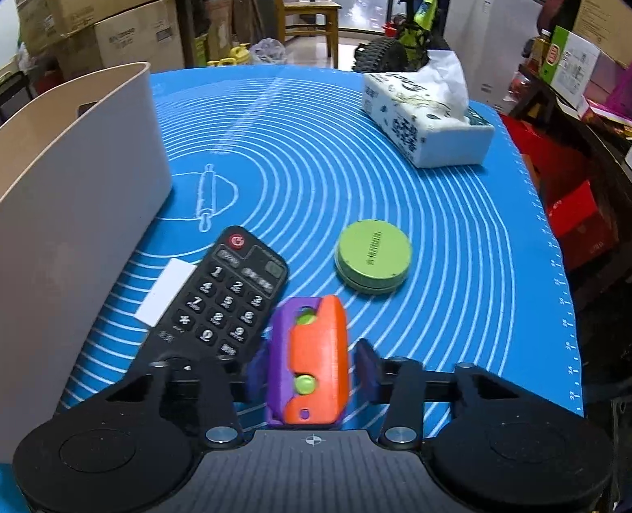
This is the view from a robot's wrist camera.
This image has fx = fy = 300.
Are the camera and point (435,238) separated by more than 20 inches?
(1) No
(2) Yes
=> (1)
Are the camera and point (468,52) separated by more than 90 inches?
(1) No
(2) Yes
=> (1)
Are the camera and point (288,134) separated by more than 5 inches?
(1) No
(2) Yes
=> (2)
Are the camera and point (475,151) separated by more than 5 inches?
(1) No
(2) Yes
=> (2)
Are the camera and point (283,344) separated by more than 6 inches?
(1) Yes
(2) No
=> (2)
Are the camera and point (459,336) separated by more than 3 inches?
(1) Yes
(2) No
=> (1)
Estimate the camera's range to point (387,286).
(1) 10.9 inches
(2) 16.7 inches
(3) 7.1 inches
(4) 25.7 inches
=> (3)
